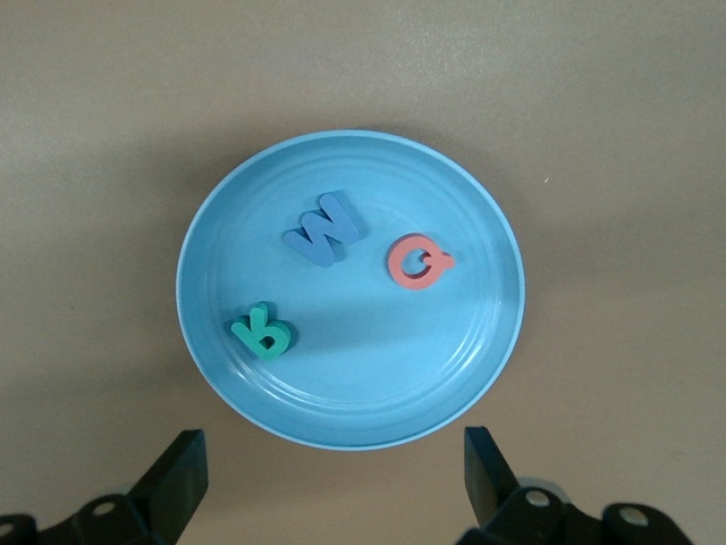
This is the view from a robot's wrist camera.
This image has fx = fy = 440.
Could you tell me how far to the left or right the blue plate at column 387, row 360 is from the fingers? 2.6 centimetres right
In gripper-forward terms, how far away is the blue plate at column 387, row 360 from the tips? 11.9 centimetres
